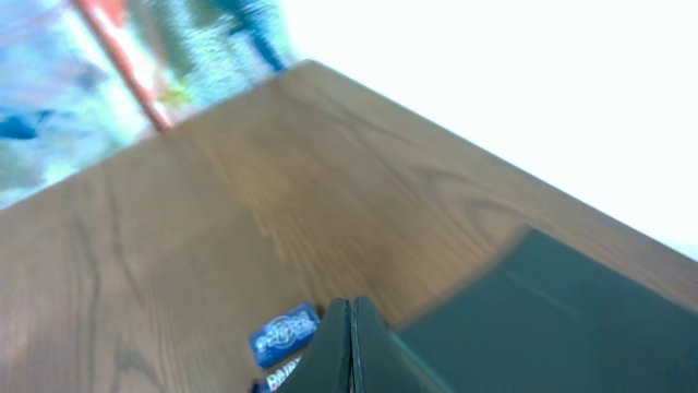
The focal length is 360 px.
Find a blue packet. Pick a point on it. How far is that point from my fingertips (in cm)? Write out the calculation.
Where the fingertips would meet: at (344, 324), depth ≈ 9.5 cm
Blue packet: at (285, 334), depth ≈ 38.1 cm
Ahead = object depth − fingertip depth = 38.1 − 9.5 = 28.6 cm
Right of the fingertips ≈ -6.5 cm
Down from the fingertips ≈ 11.6 cm
Straight-line distance = √(ahead² + right² + down²) = √(28.6² + (-6.5)² + 11.6²) = 31.5 cm
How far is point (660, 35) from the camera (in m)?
0.32
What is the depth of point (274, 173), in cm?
61.3
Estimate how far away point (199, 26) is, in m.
0.76
